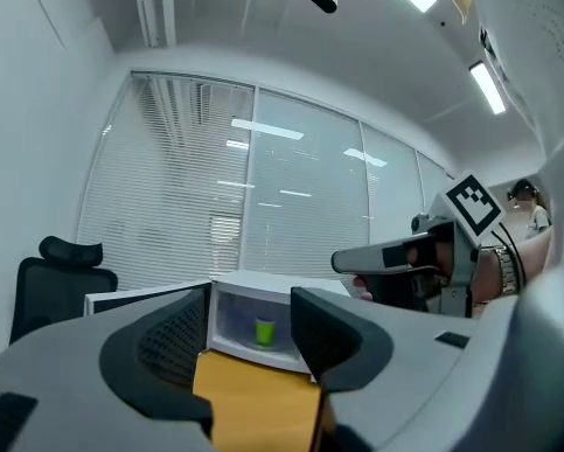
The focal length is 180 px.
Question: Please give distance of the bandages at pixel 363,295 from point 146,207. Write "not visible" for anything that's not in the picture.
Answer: not visible

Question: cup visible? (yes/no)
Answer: yes

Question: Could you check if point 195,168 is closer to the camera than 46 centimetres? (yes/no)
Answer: no

